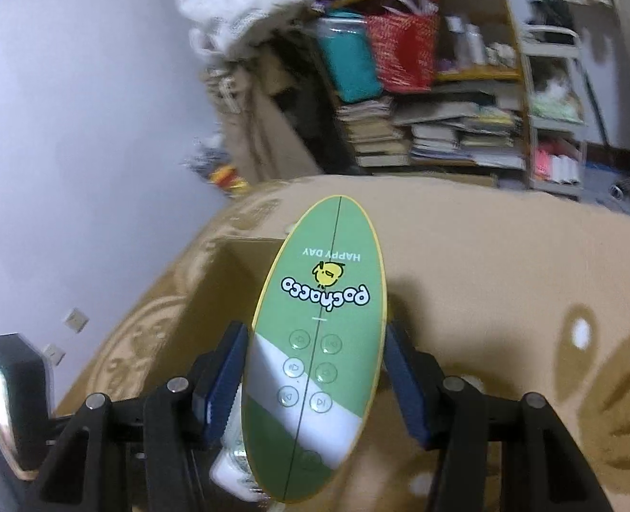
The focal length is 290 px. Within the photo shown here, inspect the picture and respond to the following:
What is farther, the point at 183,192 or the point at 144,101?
the point at 183,192

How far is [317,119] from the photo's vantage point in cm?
117.4

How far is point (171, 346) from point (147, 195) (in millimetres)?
1104

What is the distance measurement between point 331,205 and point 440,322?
0.567 feet

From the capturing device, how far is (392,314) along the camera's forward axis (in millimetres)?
281

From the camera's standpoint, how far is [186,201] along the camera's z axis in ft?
4.033

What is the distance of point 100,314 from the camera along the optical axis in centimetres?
101.2

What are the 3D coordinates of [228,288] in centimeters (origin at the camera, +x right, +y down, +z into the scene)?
(-8.4, 3.1, 27.6)

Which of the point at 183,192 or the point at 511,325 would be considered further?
the point at 183,192

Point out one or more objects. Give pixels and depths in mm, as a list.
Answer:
- blanket (483, 268): 273 mm

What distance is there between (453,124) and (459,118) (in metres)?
0.033

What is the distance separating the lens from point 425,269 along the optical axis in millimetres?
303

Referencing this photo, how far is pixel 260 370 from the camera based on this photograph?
11.4 cm

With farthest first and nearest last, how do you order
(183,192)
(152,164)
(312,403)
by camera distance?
1. (183,192)
2. (152,164)
3. (312,403)

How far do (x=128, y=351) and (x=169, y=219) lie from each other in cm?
90.6

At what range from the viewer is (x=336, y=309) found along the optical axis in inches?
4.95

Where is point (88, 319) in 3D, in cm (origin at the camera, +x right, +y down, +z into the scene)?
(-96.9, 27.8, 96.8)

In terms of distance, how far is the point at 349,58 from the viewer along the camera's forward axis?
77.8 centimetres
